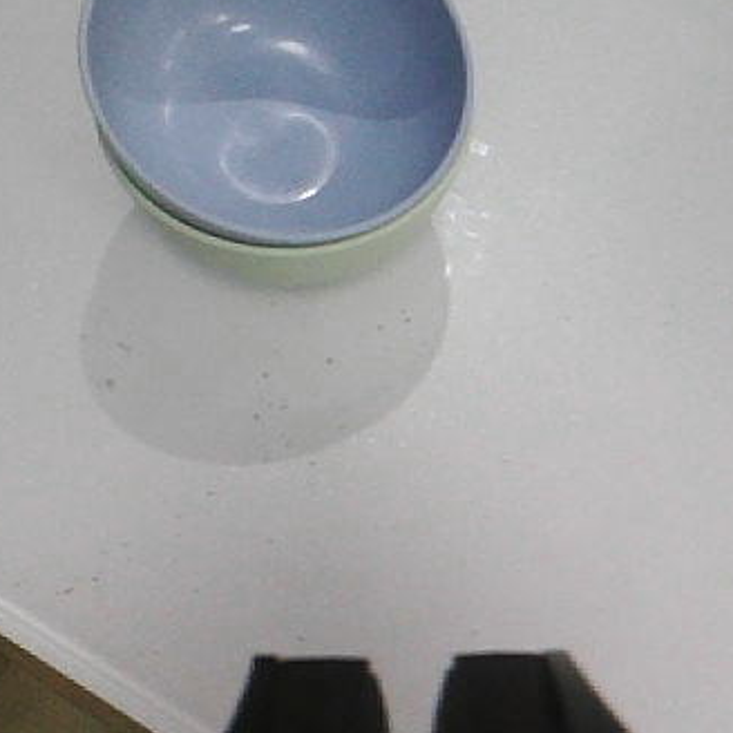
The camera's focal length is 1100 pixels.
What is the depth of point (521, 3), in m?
0.494
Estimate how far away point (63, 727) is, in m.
1.081
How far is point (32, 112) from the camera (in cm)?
45.4
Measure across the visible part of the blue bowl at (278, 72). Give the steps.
Physical size ≈ 13.3 cm
Edges: (86, 87), (470, 87)
Size in pixels = 470 − 86 = 384 px
